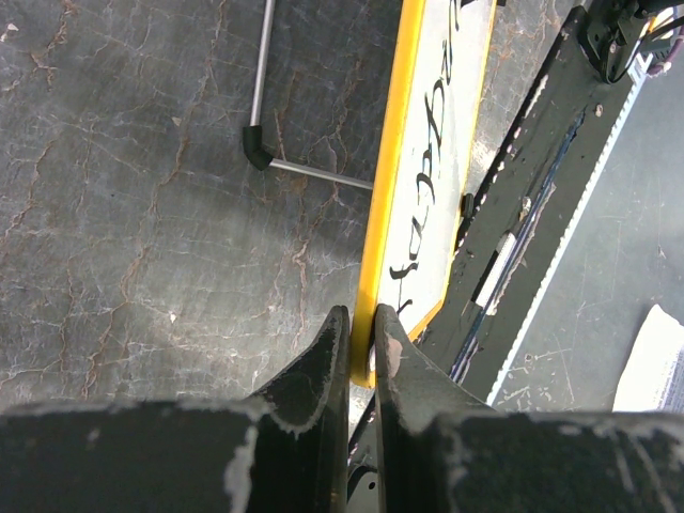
> Work out which of the spot at pixel [449, 289] and the spot at pixel [601, 151] is closer to the camera.
spot at pixel [449, 289]
> What is the distance between the camera and the spot at pixel [41, 141] in millimetres? Digits only.
220
> What is the distance between the camera and the spot at pixel [282, 259] in millimetres? Digits only.
290
> Does the spot at pixel [3, 165] lie beyond 500 millimetres of the camera? True or false?
false
> What's the range from the camera to the spot at pixel [587, 73] in millimetres? Digits only.
416
> From this vantage point, how far off is the spot at pixel [228, 346] in millimetres? Digits only.
281
